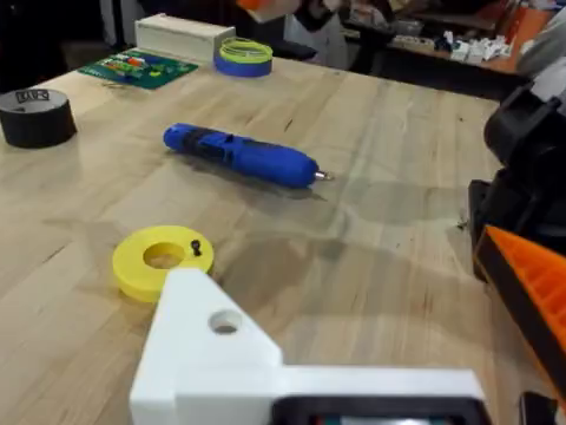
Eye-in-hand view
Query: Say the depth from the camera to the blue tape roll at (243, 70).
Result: 85.4 cm
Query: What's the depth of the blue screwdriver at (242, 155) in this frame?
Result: 52.5 cm
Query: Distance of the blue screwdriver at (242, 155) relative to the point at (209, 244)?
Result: 15.6 cm
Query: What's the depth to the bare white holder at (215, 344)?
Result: 11.4 cm
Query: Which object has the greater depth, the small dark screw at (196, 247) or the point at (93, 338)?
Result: the small dark screw at (196, 247)
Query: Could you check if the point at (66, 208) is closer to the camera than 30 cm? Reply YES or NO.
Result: NO
